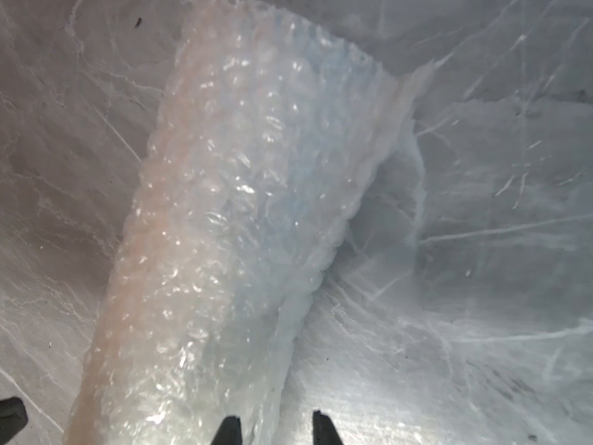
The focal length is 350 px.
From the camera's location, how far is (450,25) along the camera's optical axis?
5.57 inches

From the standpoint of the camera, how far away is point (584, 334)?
132 mm

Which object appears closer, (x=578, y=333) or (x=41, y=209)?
(x=578, y=333)

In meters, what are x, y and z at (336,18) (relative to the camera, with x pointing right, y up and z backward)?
(0.016, 0.080, -0.152)

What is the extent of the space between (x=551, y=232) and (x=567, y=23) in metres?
0.069

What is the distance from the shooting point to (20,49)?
0.196m

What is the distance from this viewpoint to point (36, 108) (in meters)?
0.194

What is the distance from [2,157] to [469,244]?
254 millimetres

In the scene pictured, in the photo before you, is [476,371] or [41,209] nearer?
[476,371]

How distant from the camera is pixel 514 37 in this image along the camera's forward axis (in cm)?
13.6

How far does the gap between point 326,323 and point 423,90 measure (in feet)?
0.322

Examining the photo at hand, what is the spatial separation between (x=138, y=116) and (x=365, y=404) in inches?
6.59

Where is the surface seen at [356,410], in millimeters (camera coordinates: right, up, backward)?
(26, -76, -152)

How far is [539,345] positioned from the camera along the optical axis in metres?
0.136

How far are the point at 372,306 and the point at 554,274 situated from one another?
66 mm

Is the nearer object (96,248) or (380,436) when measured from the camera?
(380,436)

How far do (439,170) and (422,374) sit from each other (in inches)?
3.04

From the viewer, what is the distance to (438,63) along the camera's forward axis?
5.62 inches

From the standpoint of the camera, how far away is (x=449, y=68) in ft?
0.465

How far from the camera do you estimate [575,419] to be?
133mm

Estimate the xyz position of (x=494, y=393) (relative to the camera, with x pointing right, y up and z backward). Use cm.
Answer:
(7.7, -6.2, -14.0)
